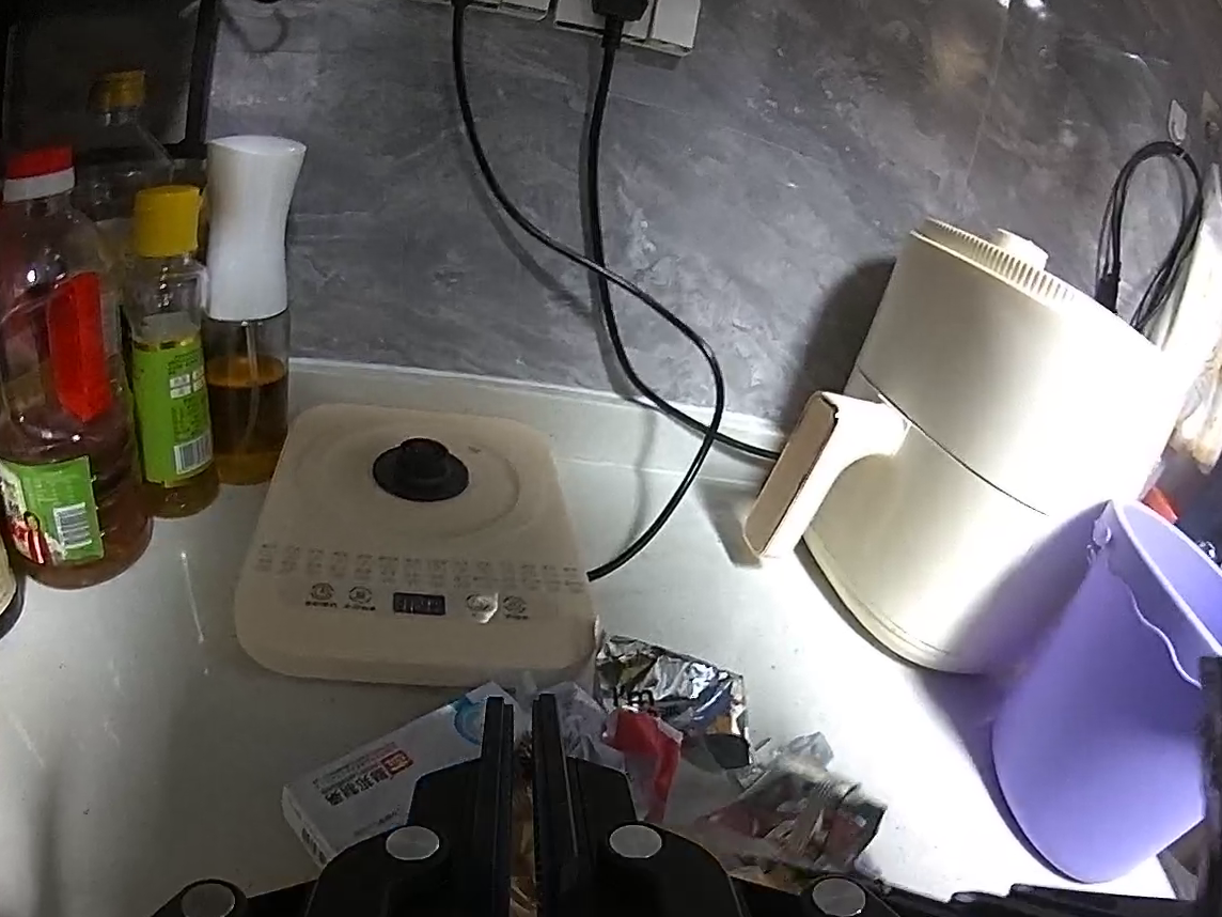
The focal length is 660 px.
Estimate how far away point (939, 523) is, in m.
0.324
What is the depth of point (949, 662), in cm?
35.4
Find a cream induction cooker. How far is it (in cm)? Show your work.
Pixel: (410, 553)
Edges: (254, 534), (580, 560)
Size in pixels = sqrt((580 - 254)^2 + (560 - 534)^2) = 327 px
Physical size: about 17.1 cm
Distance = focal length * physical size / size in pixels = 660 * 17.1 / 327 = 34.5 cm
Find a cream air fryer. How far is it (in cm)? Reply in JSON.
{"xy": [998, 407], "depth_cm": 27.8}
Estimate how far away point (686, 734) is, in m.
0.257
